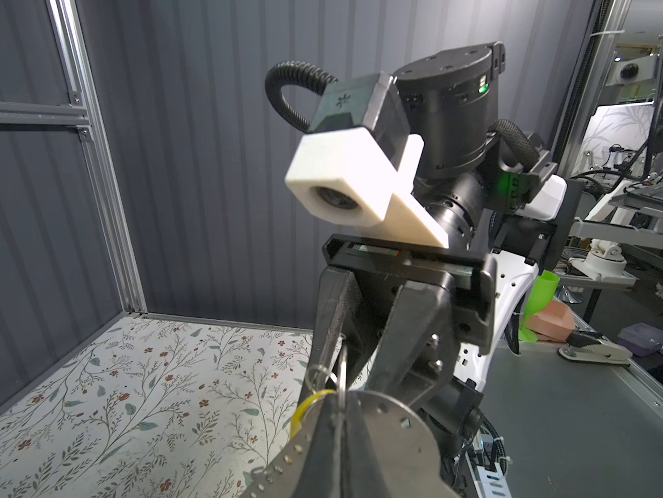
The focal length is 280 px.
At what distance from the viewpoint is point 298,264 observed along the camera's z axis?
72.2 cm

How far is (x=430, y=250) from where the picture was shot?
146 mm

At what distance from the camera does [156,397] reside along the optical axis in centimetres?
53.4

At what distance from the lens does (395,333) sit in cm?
13.0

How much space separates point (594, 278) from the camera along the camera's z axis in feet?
3.287

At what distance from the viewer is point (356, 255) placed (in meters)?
0.162

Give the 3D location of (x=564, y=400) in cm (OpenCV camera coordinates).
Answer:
(48.1, 29.1, 56.3)

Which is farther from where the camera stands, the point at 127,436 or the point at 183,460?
the point at 127,436

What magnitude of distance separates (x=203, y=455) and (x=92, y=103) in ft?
2.301

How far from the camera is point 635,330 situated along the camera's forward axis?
1870mm

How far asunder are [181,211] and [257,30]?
1.365 ft

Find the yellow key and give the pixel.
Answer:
[303, 408]

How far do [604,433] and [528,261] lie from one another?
378mm

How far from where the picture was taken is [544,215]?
0.353m

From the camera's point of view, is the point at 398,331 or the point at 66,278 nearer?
the point at 398,331

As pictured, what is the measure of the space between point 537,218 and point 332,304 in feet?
1.157

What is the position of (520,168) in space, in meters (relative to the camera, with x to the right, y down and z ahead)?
(0.147, -0.058, 0.212)

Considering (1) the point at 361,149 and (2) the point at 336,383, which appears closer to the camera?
(1) the point at 361,149
